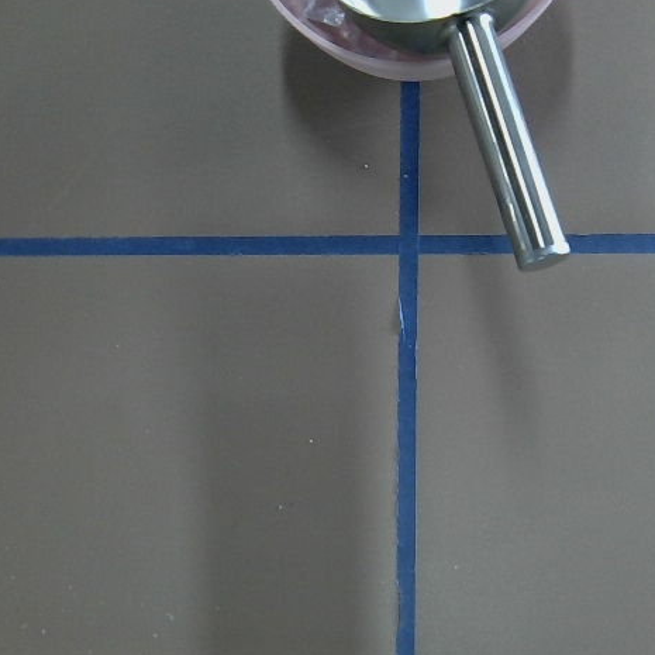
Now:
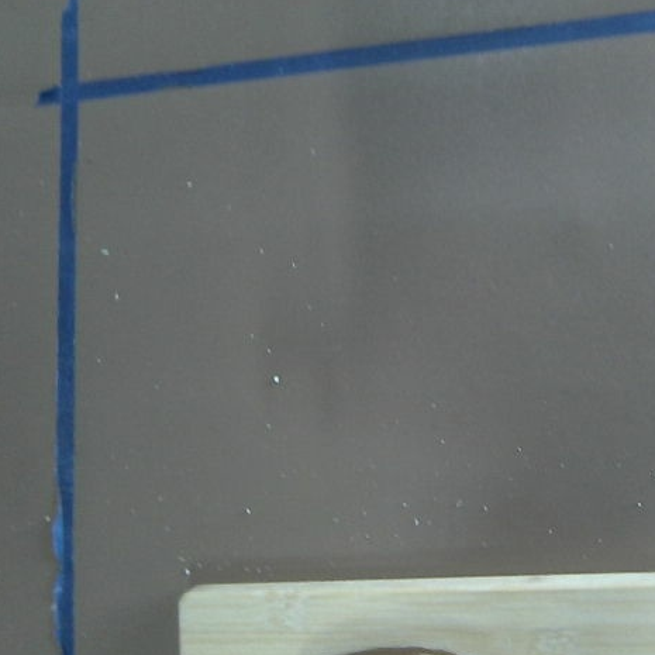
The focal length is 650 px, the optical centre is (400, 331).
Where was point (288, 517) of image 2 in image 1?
out of view
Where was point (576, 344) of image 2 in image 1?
[120, 481]
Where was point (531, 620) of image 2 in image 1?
out of view
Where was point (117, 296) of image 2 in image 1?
out of view
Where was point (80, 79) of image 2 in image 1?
out of view
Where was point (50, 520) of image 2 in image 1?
out of view
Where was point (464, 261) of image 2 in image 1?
[35, 403]
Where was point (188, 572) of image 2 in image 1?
out of view
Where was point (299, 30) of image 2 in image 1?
out of view
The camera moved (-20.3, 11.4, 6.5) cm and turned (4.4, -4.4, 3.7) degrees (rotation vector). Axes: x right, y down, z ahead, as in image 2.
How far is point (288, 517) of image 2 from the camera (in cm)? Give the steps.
In image 1: out of view, so can't triangulate
Estimated depth ≈ 31.4 cm
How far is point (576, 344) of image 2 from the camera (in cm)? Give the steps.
In image 1: (120, 481)
Lens distortion: small
Without the rotation = (120, 481) rotated by (-4.4, 4.4, -3.7) degrees = (184, 546)
Parallax in x = 184 - 576 = -392 px
Pixels from centre = 184 - 400 = -216 px
Depth = (focal length · move right - pixels from centre · move ahead) / parallax = (650 · (-20.3) - (-216) · 6.5) / (-392) = (-13195 - (-1404)) / (-392) = -11791 / (-392) = 30.1 cm
